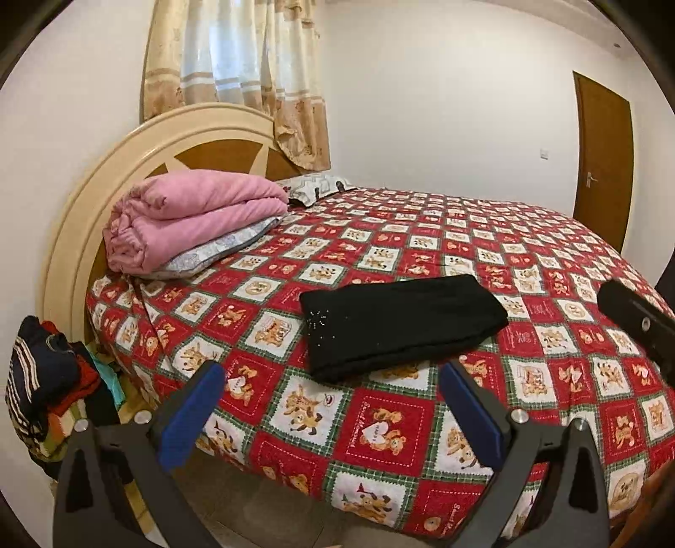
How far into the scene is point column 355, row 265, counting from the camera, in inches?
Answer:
22.1 inches
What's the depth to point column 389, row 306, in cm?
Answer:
36.0 centimetres
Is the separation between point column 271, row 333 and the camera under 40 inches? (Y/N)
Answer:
Y
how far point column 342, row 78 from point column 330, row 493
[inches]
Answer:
105.2 inches
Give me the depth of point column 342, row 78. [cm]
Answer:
179.7 centimetres
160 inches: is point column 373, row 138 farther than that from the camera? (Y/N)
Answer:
N
